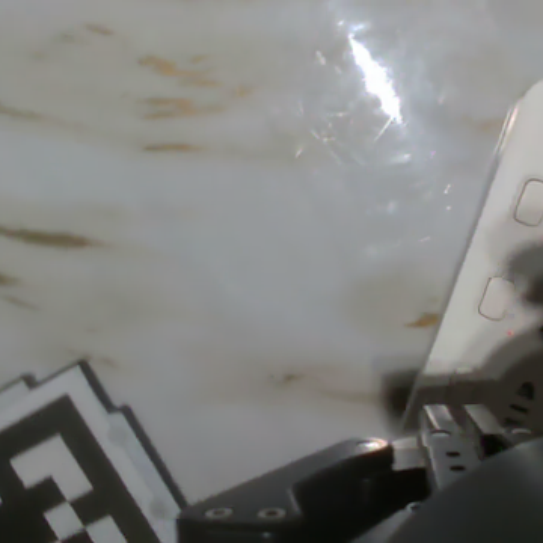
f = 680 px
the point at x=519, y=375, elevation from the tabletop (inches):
1
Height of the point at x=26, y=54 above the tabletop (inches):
0
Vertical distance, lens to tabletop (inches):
12
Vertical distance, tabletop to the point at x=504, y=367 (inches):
1
